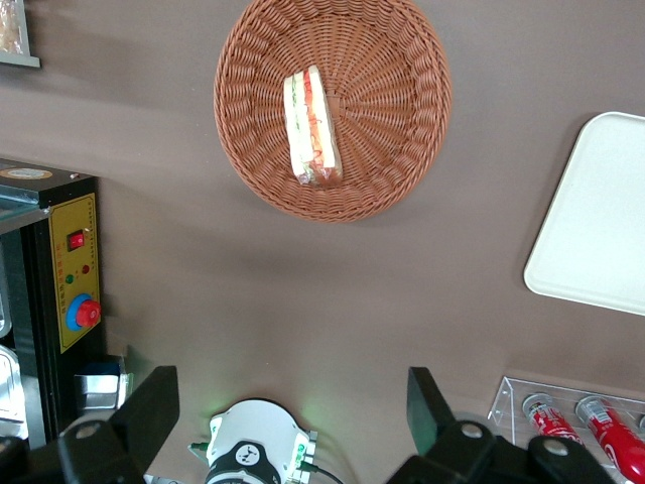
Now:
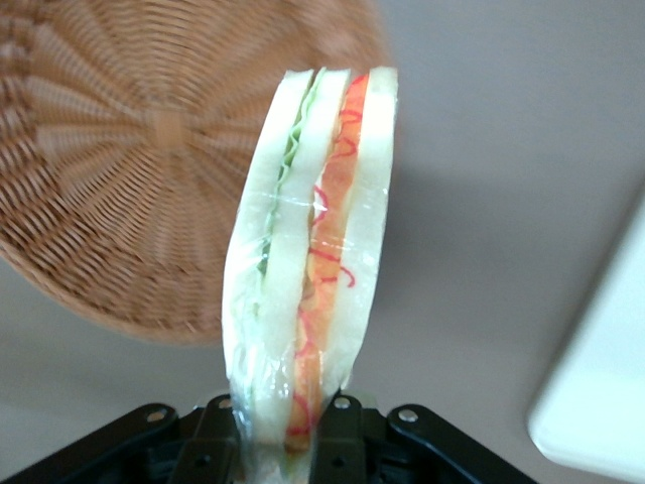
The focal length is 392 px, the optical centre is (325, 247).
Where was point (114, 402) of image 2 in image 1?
[275, 278]
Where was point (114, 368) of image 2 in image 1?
[278, 255]
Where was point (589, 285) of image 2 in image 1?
[554, 184]
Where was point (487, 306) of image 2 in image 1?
[499, 200]
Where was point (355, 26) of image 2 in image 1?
[434, 54]
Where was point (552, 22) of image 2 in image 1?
[526, 46]
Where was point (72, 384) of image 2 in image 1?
[250, 268]
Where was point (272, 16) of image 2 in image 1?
[387, 49]
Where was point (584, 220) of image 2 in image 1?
[549, 147]
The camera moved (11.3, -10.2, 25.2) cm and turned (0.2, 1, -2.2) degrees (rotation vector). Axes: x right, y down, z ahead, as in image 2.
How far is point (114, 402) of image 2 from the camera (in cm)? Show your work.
Same point in image 1: (275, 278)
Lens distortion: small
With the camera's turn undone = (275, 278) rotated by (-0.2, -1, 2.2) degrees = (267, 277)
Disparity in x = 267 - 114 = 153 px
Pixels from centre = 267 - 325 = -58 px
Depth = (focal length · move right - pixels from centre · move ahead) / disparity = (392 · 11.3 - (-58) · 25.2) / 153 = (4429.6 - (-1461.6)) / 153 = 5891.2 / 153 = 38.5 cm
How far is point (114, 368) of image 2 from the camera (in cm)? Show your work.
Same point in image 1: (278, 255)
Lens distortion: small
With the camera's turn undone = (278, 255) rotated by (-0.2, -1, 2.2) degrees = (271, 254)
Disparity in x = 271 - 114 = 157 px
Pixels from centre = 271 - 325 = -54 px
Depth = (focal length · move right - pixels from centre · move ahead) / disparity = (392 · 11.3 - (-54) · 25.2) / 157 = (4429.6 - (-1360.8)) / 157 = 5790.4 / 157 = 36.9 cm
